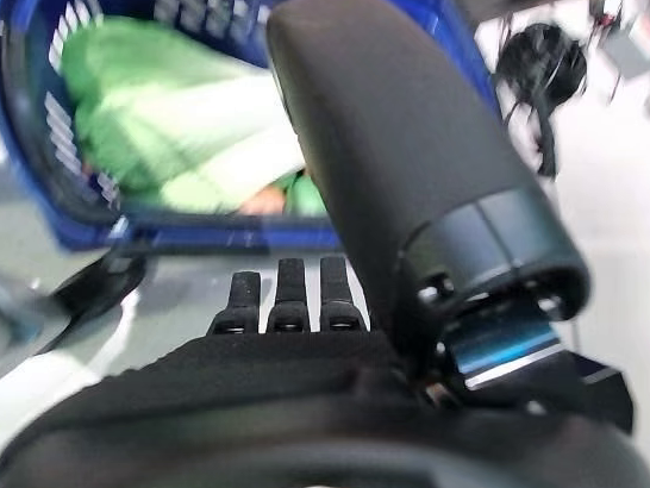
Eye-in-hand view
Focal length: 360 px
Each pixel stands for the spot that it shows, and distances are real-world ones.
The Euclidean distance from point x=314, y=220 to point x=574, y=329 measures 34.4 in.
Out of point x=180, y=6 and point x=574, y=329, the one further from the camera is point x=574, y=329.
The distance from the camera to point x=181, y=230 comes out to 10.5 in.
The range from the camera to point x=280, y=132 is 18.0 in.
